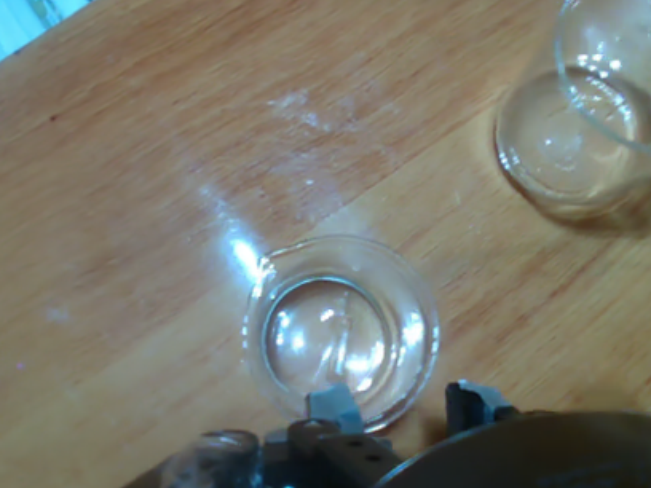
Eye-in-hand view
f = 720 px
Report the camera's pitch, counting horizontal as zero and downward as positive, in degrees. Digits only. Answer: 81
